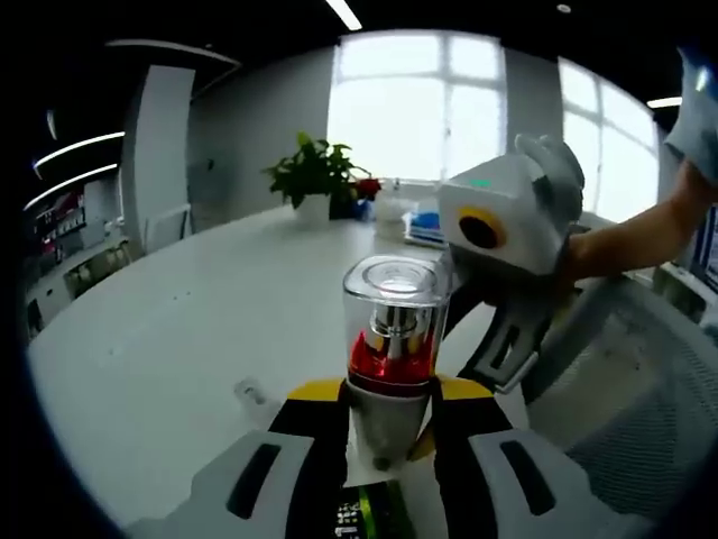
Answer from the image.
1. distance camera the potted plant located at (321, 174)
31.6 inches
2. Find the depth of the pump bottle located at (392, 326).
3.2 inches
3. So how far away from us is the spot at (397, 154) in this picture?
78.1 inches
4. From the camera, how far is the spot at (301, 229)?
33.0 inches
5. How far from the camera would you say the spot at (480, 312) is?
14.2 inches
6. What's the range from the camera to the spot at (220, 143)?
78.7 inches
